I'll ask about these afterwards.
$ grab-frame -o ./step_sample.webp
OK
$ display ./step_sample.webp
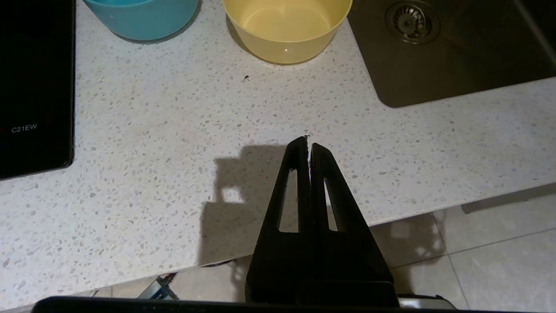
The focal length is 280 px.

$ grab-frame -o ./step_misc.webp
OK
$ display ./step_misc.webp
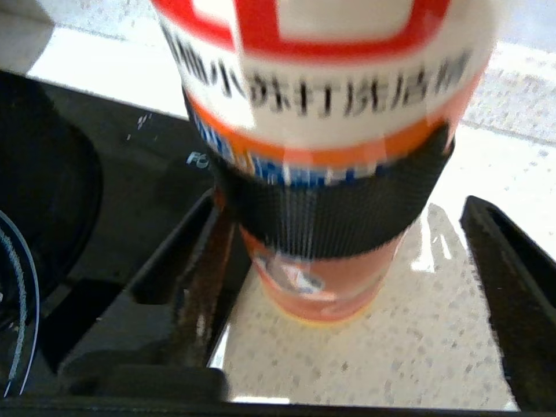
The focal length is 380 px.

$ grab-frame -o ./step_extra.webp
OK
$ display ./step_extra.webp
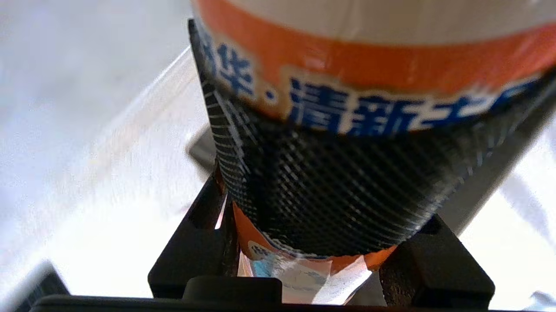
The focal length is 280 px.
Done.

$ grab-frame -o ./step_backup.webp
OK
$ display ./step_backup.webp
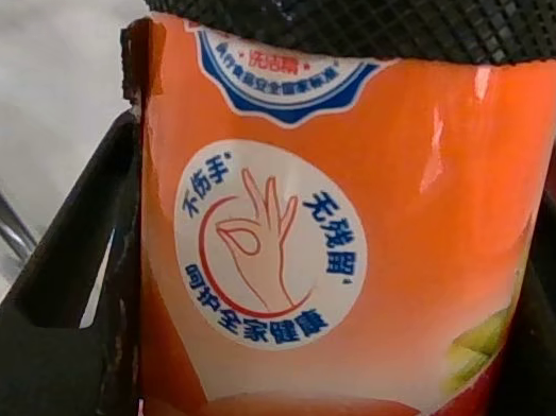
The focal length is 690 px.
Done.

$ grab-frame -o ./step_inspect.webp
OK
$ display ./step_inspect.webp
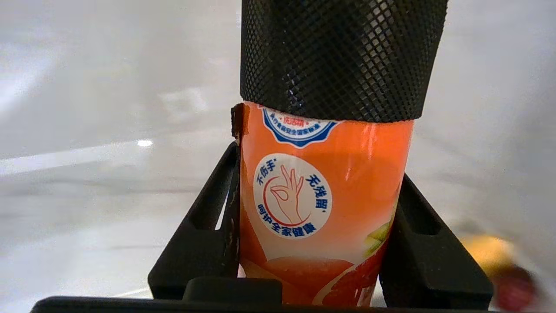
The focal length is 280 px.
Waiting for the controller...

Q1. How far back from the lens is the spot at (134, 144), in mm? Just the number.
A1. 390

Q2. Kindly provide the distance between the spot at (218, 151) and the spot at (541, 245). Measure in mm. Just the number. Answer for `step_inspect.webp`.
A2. 659

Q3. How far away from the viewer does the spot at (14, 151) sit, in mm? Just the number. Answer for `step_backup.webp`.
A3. 457

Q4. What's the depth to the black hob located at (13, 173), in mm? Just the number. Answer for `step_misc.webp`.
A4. 216

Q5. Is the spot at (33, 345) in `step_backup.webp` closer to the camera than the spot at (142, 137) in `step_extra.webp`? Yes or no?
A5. Yes

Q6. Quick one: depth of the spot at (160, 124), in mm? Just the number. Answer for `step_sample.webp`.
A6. 264

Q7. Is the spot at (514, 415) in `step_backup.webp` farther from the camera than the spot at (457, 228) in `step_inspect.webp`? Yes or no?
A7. No

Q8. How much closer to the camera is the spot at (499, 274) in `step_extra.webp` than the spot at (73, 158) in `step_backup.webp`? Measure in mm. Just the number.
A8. 114

